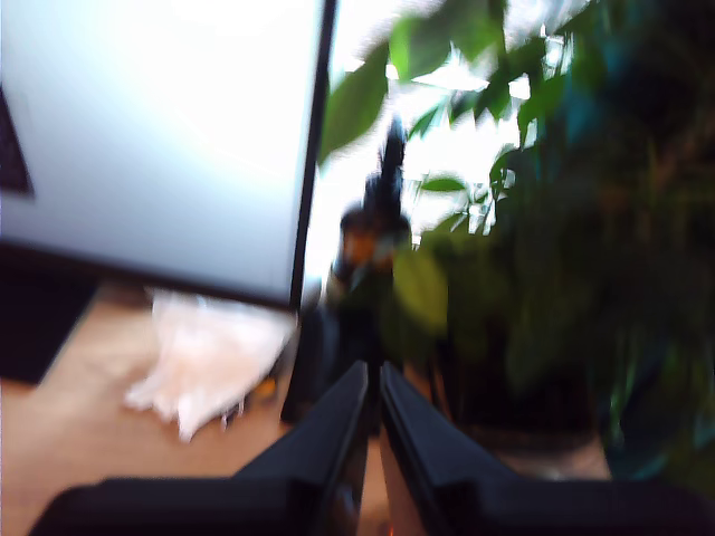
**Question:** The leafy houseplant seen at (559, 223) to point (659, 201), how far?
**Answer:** 1.8 in

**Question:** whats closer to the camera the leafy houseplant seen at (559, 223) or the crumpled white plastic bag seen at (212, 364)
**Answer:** The leafy houseplant

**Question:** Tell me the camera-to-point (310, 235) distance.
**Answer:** 11.6 in

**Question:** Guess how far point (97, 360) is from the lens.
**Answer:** 16.3 in

